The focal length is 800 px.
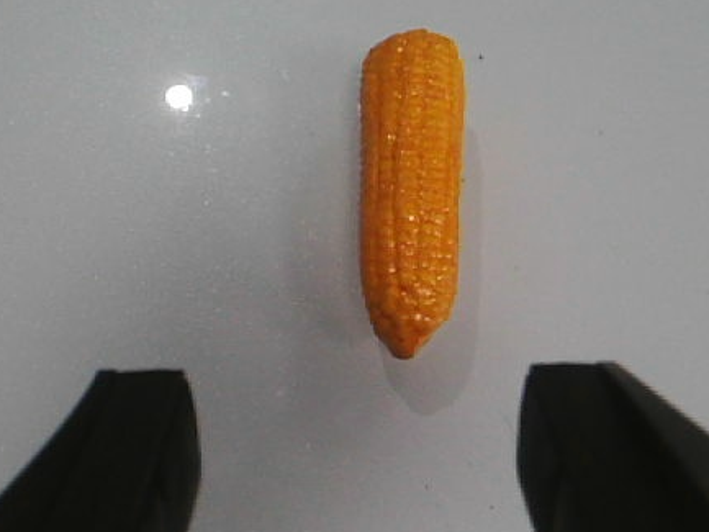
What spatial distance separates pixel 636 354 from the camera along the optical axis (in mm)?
326

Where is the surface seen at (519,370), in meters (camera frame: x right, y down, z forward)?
(0.065, 0.041, 0.323)

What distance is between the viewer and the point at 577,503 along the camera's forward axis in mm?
92

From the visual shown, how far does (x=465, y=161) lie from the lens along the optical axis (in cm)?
35.3

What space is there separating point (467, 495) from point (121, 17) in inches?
10.32

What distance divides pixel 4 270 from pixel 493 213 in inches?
8.11

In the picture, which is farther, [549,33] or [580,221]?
[549,33]

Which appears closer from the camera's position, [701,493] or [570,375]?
[701,493]

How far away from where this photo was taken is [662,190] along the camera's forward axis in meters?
0.349

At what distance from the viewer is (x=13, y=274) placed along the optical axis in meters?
0.332

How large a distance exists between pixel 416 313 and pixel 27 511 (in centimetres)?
22.3

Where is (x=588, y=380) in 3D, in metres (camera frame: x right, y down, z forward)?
(0.030, 0.015, 0.107)

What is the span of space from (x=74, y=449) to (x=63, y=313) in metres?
0.251

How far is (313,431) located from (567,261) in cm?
12.5

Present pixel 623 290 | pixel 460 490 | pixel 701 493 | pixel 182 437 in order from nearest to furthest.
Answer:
pixel 701 493, pixel 182 437, pixel 460 490, pixel 623 290

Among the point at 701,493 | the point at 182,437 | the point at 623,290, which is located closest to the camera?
the point at 701,493

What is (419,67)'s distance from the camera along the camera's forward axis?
0.315 m

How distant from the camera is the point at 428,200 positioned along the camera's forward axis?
0.303 m

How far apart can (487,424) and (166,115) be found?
0.191 metres

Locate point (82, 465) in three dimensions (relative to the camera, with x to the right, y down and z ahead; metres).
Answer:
(-0.030, 0.022, 0.090)

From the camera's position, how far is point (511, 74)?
1.207 feet

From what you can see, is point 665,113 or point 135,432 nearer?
point 135,432

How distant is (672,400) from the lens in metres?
0.320
